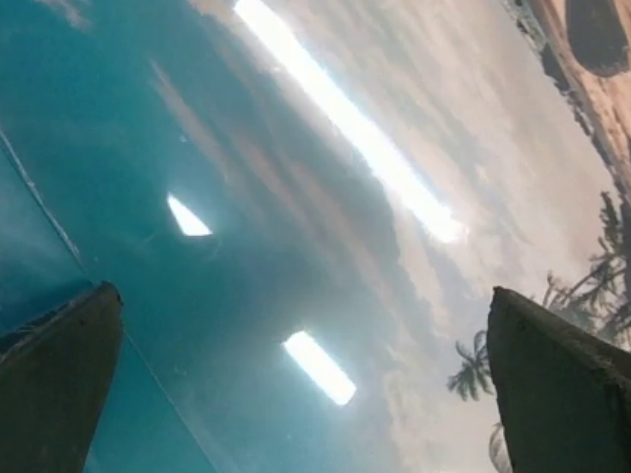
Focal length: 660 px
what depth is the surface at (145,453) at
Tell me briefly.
It's roughly 0.159 m from the lens.
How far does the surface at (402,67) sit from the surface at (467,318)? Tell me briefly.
Approximately 0.087 m.
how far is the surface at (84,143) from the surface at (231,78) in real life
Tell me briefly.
Best guess: 0.042 m.
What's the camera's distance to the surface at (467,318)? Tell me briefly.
Looks like 0.225 m.
